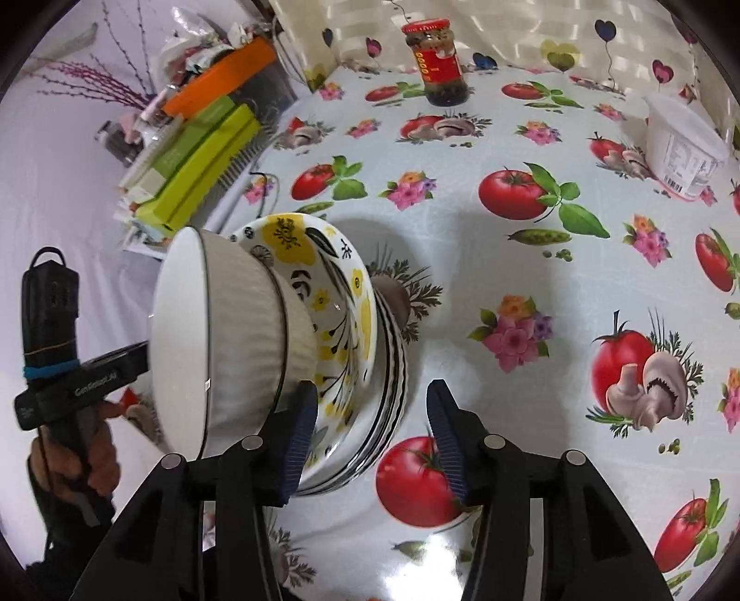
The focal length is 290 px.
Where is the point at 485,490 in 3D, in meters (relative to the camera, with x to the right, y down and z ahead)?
(0.031, 0.048, 0.061)

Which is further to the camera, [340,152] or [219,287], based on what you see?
[340,152]

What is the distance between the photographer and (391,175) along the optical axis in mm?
289

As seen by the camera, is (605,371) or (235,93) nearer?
(605,371)

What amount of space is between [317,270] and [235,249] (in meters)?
0.08

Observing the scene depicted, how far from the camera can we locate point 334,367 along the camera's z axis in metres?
0.17

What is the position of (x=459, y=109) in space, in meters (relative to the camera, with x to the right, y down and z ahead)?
(0.125, -0.284, 0.307)

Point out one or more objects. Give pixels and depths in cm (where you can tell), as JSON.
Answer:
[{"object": "yellow-flowered plate", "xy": [342, 318], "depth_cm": 17.9}, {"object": "white ribbed bowl", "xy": [222, 342], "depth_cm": 8.4}, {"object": "sauce jar", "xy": [434, 69]}, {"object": "white tub", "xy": [680, 153]}]

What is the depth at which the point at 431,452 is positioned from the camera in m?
0.17

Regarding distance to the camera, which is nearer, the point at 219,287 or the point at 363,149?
the point at 219,287

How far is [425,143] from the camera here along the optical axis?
295mm

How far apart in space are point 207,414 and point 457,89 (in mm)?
441

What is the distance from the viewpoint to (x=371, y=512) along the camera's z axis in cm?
16.8

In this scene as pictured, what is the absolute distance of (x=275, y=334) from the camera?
0.11 m

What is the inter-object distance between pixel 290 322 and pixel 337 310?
0.06m

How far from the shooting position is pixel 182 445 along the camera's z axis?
0.352 feet

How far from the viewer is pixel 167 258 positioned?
0.14m

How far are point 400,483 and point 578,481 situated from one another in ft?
0.47
